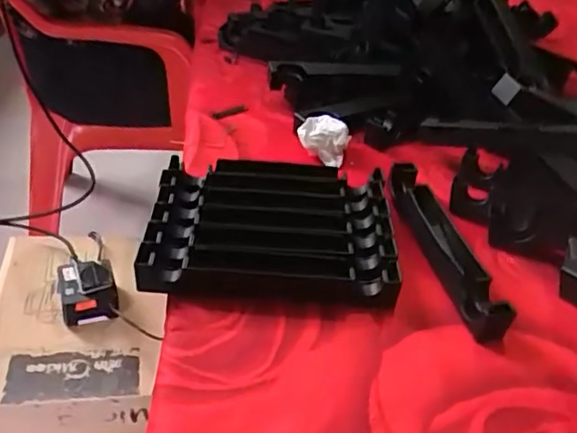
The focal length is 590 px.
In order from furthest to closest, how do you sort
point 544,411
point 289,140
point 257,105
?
point 257,105
point 289,140
point 544,411

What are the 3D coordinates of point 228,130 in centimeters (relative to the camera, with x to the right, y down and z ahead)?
(-6.6, -9.5, 65.1)

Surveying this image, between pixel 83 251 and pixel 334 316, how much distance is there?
601mm

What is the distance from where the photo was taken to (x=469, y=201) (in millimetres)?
575

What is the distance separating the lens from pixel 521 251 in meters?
0.52

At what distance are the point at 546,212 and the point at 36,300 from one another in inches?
26.89

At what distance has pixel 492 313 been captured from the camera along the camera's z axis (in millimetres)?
433

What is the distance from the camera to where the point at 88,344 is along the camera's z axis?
0.78 meters

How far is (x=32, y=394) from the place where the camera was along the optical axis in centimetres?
70.4

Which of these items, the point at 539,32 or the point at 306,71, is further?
the point at 539,32

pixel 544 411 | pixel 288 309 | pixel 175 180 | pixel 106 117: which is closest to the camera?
pixel 544 411

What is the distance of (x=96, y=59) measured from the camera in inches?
34.38

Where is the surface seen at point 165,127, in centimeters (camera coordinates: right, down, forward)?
(-19.8, -14.4, 94.3)

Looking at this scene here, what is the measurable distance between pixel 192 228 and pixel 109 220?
956 mm

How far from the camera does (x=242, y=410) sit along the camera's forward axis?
0.37 m

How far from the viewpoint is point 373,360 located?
16.29 inches

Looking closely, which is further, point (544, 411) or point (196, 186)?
point (196, 186)

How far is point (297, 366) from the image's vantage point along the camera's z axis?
0.40 m

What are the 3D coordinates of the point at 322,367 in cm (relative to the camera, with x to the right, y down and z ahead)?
(2.3, 10.3, 40.1)

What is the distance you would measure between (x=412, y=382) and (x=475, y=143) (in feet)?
1.04

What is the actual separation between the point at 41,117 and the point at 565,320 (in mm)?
760

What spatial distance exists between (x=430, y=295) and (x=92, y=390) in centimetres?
45.6

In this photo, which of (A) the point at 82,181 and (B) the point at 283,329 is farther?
(A) the point at 82,181
